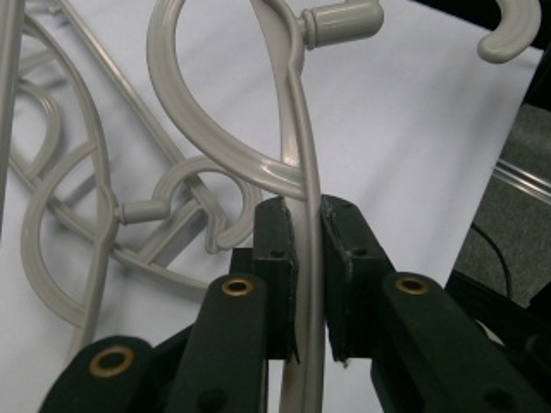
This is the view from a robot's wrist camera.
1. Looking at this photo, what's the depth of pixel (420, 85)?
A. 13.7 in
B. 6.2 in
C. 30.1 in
A
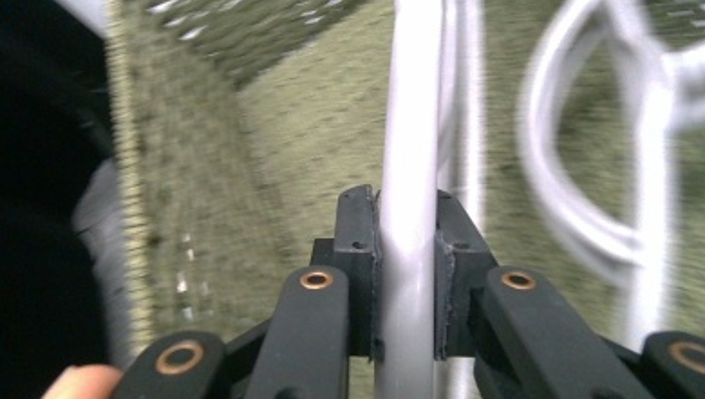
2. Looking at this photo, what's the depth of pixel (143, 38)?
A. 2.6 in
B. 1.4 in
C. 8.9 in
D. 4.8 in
C
